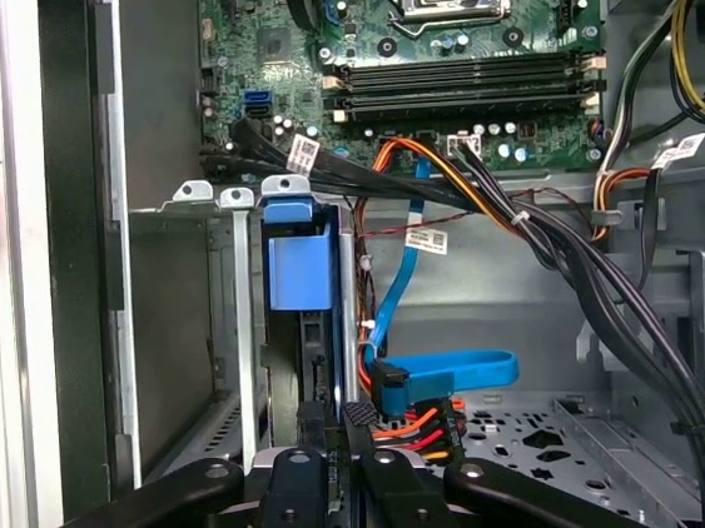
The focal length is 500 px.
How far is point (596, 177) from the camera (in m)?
0.285
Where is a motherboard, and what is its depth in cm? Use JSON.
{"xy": [352, 39], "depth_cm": 31.2}
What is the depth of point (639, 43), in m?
0.295
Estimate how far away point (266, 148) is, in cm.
25.9
